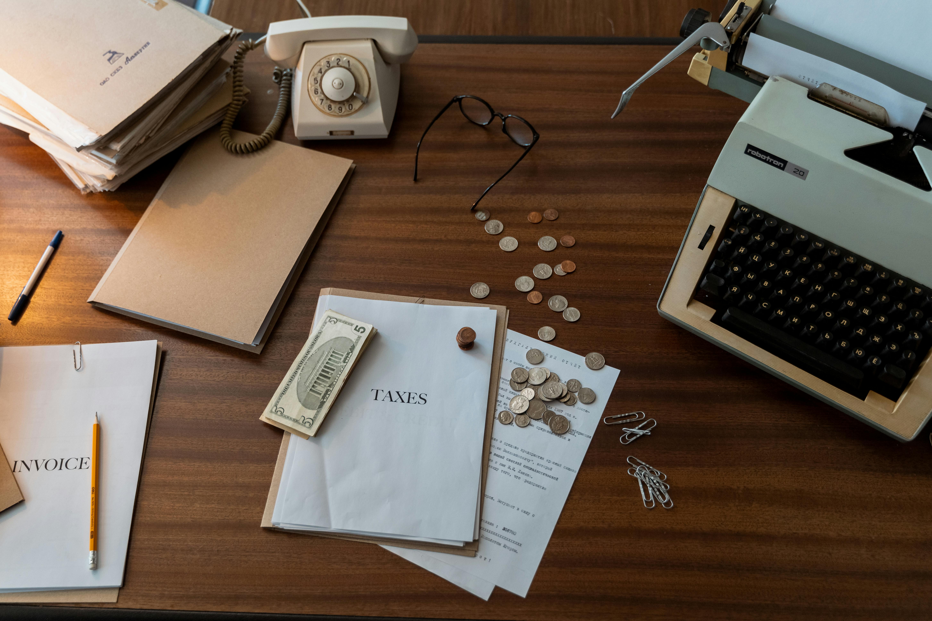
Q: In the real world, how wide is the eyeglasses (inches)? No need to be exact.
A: Roughly 5 inches.
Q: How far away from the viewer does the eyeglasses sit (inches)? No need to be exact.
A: 37 inches or so.
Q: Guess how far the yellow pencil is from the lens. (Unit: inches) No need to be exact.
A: The depth is 29 inches.
